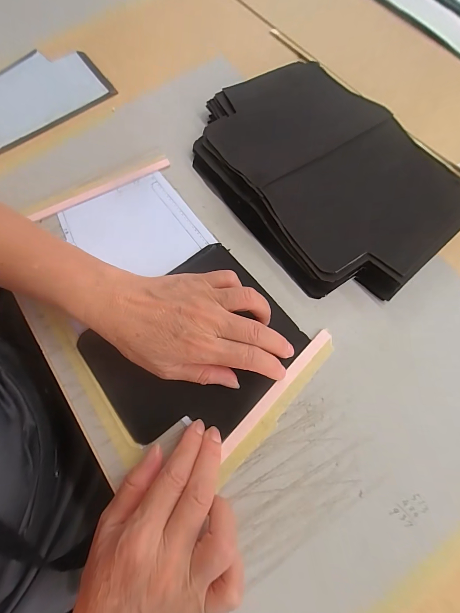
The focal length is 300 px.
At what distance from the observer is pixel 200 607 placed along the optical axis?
198 mm

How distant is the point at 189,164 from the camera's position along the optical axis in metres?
0.334

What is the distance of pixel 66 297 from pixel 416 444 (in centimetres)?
30.5

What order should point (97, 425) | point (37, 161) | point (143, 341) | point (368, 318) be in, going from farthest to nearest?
point (37, 161) → point (368, 318) → point (97, 425) → point (143, 341)

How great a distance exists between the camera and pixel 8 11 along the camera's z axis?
805mm

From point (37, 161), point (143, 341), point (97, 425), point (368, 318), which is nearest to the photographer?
point (143, 341)

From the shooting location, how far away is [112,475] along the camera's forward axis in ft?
0.806

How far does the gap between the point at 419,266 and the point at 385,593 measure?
261mm

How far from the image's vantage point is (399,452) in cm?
25.5

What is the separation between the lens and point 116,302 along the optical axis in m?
0.225

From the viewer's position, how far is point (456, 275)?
0.292 m

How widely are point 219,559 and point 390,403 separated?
17.9 centimetres

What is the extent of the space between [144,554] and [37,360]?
0.878ft

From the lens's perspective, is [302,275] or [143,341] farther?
[302,275]

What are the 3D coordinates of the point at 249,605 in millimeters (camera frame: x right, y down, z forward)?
(13, 213, 223)

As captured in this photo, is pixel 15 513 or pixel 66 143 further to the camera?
pixel 66 143

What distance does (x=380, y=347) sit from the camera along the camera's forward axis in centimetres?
28.0

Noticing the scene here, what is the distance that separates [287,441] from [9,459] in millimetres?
258

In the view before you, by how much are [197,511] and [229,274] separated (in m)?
0.175

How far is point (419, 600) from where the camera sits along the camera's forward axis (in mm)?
229

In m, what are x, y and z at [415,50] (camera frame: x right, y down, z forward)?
(0.228, -0.321, 0.366)

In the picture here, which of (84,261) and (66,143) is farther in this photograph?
(66,143)

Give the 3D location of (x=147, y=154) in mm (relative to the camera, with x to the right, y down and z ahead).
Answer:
(-100, -184, 340)
